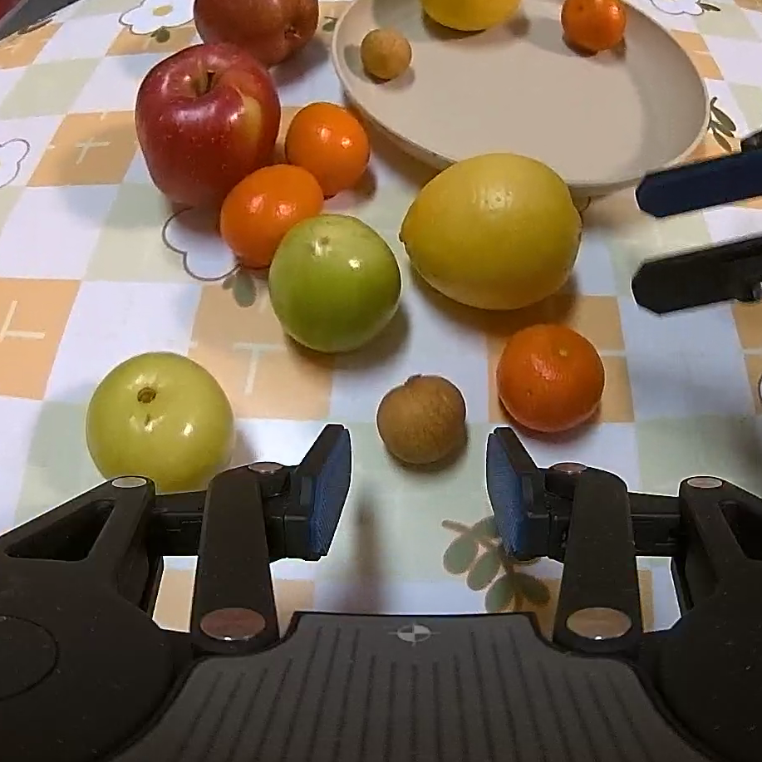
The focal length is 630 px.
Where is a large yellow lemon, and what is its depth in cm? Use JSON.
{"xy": [491, 229], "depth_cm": 19.9}
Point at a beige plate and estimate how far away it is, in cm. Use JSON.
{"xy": [635, 124], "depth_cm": 30.3}
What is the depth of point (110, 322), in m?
0.221
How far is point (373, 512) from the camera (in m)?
0.190
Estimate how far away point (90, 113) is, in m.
0.291
